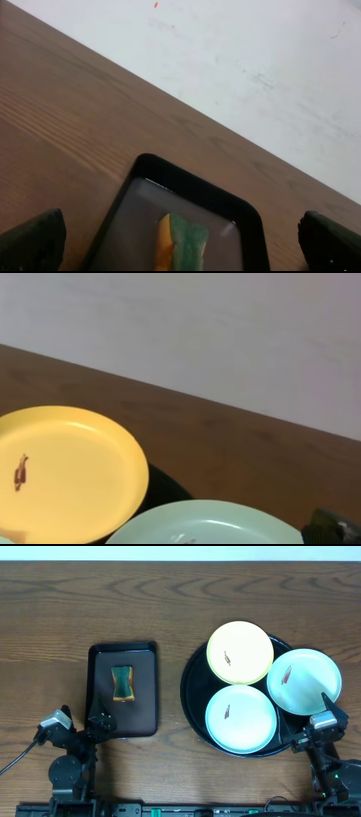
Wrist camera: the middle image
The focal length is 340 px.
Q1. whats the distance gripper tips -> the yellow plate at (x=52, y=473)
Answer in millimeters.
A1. 265

